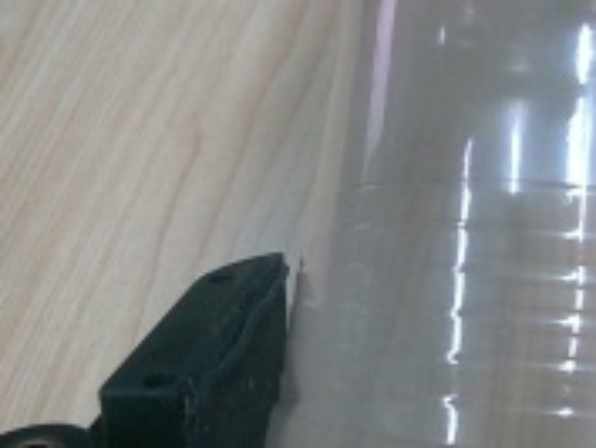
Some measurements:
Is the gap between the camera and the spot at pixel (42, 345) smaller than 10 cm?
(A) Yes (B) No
(B)

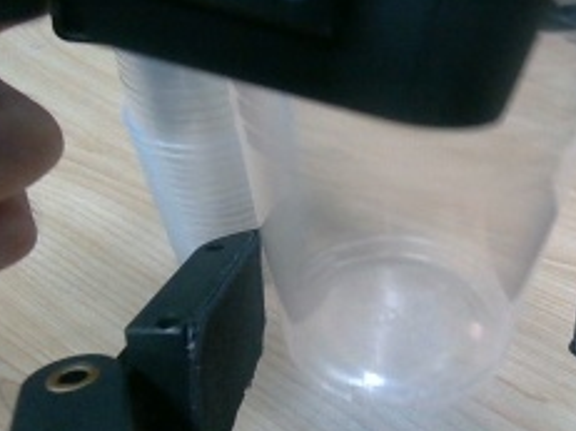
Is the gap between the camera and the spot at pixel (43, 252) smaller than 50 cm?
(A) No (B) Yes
(B)

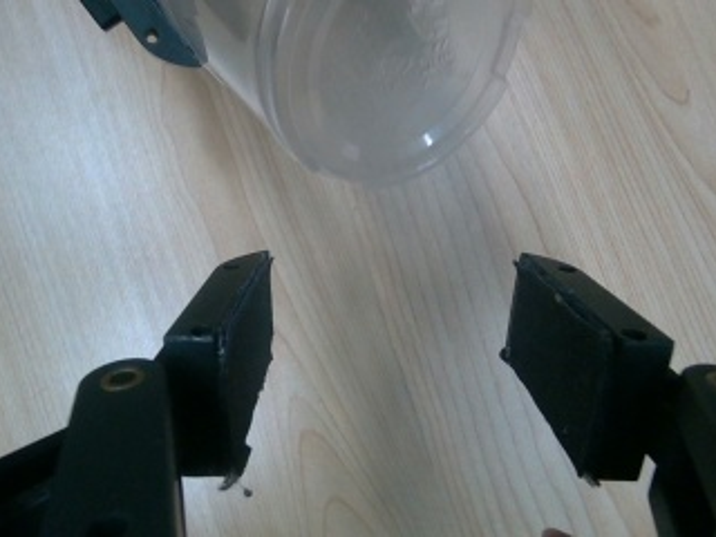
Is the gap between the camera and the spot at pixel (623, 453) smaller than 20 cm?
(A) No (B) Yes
(B)

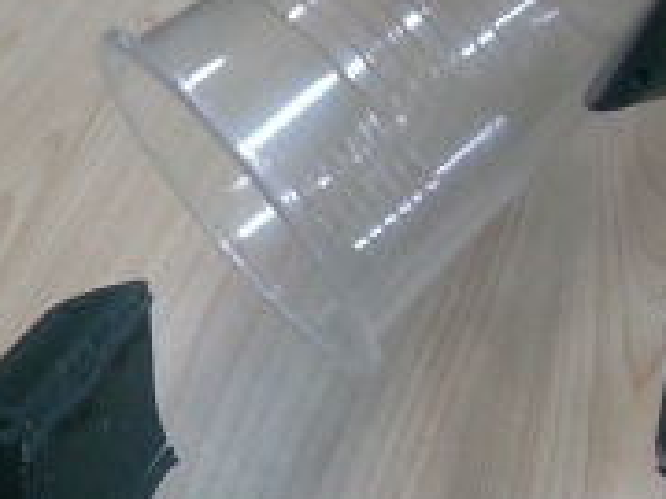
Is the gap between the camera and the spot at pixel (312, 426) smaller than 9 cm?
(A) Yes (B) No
(B)

